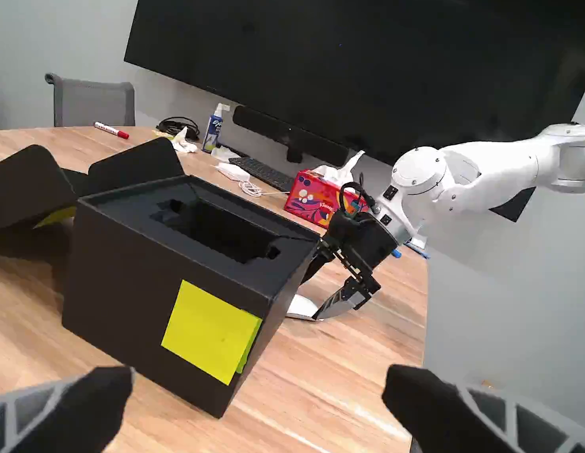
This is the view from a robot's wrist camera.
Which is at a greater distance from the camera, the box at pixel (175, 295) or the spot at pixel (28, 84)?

the spot at pixel (28, 84)

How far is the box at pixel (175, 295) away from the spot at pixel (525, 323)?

~1.59 m

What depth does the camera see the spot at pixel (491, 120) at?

~1.27 m

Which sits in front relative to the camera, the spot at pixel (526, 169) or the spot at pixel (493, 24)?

the spot at pixel (526, 169)

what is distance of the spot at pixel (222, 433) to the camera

~0.35 m

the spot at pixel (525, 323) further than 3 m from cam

no

